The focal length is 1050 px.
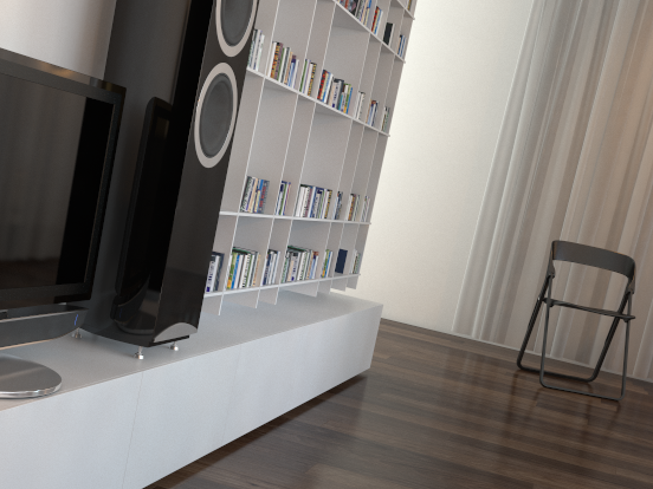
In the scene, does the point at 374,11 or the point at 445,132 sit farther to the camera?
the point at 445,132

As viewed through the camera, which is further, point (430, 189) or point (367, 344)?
point (430, 189)

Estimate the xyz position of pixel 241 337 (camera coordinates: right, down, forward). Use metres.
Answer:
(-0.25, 0.27, 3.06)

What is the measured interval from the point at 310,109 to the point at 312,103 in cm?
2

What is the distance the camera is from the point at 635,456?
13.6ft

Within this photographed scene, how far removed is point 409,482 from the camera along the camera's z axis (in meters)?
3.07

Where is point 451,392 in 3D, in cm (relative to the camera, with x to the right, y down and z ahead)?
(57, 68, 473)

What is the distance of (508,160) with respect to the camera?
21.5 ft

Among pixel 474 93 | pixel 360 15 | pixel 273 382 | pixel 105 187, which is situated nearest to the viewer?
pixel 105 187

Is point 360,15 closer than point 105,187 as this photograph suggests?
No

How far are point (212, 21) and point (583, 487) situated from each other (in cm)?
202

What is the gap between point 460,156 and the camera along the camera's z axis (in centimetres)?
693

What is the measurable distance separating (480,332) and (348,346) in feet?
7.93

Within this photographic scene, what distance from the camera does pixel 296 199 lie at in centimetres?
360

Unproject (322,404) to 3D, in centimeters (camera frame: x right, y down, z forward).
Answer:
(-2, 60, 391)

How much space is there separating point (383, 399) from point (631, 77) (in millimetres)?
3050

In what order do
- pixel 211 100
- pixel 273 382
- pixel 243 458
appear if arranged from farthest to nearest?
pixel 273 382 → pixel 243 458 → pixel 211 100

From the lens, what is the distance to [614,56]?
6317 mm

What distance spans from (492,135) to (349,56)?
2.96 m

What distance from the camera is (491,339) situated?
6.52 meters

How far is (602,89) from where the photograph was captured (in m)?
6.32

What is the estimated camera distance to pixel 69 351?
2376 mm

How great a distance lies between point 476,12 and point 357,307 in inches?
123
